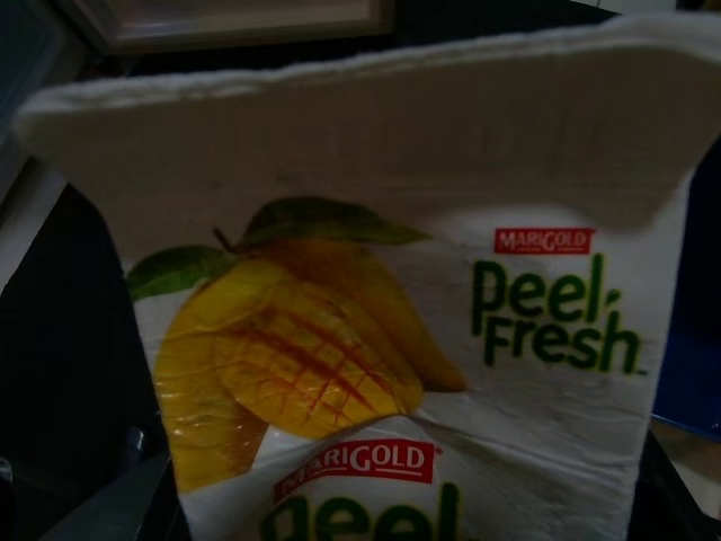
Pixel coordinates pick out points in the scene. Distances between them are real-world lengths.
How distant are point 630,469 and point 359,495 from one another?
0.125 feet

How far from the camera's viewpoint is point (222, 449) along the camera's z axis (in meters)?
0.065

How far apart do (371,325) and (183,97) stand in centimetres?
3.8

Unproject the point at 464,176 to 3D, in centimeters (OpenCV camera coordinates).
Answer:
(1.4, -1.1, 6.0)

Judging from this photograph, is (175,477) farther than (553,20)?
No

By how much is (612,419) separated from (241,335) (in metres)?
0.052

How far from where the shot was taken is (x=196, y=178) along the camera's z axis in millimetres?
62

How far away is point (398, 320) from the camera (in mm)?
63

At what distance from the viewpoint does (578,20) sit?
28.76 inches

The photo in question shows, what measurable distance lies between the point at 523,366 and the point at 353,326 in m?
0.024

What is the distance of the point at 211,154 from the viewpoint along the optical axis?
0.198 ft

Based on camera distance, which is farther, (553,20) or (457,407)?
(553,20)

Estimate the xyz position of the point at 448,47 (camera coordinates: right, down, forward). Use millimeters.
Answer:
(10, -25, 52)

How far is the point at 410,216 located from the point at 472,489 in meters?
0.041

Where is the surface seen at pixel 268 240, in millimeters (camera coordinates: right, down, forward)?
(-13, -3, 64)

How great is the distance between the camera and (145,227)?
0.064 m

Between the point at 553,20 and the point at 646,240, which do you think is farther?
the point at 553,20

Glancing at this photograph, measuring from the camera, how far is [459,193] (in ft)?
0.199

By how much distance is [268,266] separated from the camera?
6.4 centimetres

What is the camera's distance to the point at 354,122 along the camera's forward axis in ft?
0.188

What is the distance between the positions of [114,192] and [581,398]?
2.74 inches
